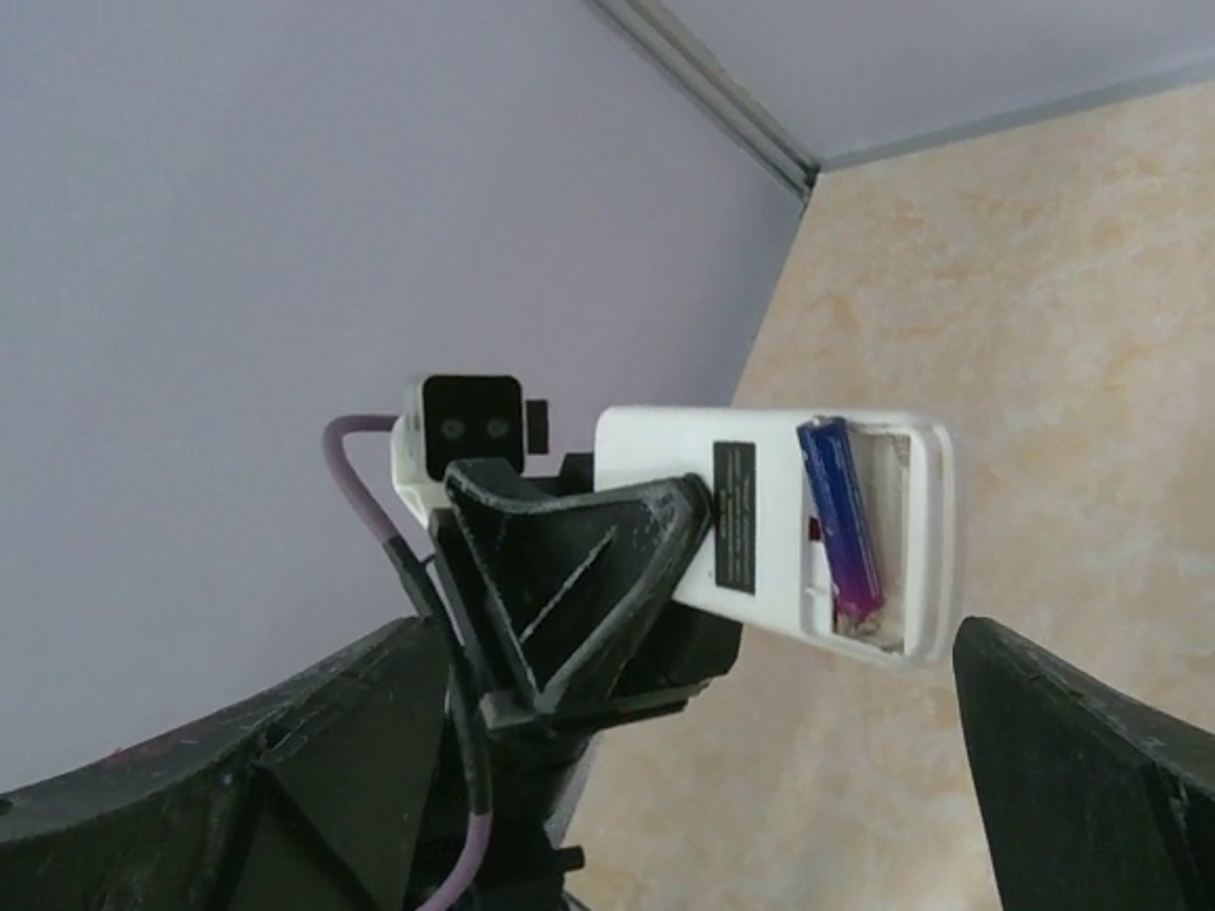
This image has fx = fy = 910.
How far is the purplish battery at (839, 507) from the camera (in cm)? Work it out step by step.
Physical size ~ 4.5 cm
Opposite edges: (821, 419), (863, 624)
Size in the image = sqrt((863 - 821)**2 + (624 - 419)**2) = 209 px
Depth = focal length * physical size / size in the image = 910 * 4.5 / 209 = 19.6 cm
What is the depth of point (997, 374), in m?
0.646
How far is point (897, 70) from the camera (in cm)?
76.5
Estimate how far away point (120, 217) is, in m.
0.587
